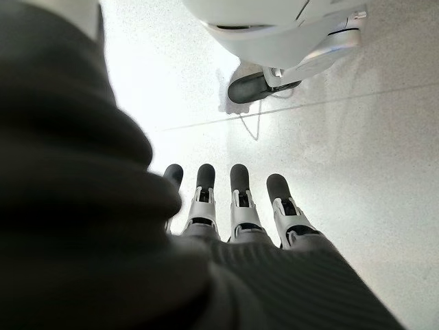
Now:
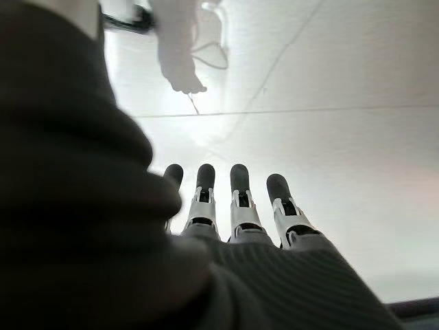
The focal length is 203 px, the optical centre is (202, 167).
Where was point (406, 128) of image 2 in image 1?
out of view
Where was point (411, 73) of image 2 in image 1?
out of view
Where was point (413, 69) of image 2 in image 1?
out of view
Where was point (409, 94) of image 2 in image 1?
out of view
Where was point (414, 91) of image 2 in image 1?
out of view
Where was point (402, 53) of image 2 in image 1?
out of view
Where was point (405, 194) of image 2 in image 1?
out of view
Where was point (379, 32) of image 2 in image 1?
out of view
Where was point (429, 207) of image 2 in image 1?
out of view
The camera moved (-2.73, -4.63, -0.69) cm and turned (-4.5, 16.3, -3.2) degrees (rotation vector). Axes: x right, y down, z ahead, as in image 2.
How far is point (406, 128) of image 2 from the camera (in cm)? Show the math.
In image 1: out of view, so can't triangulate
Depth ≈ 26.8 cm
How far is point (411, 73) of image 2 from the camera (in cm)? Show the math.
In image 1: out of view, so can't triangulate
Depth ≈ 23.8 cm
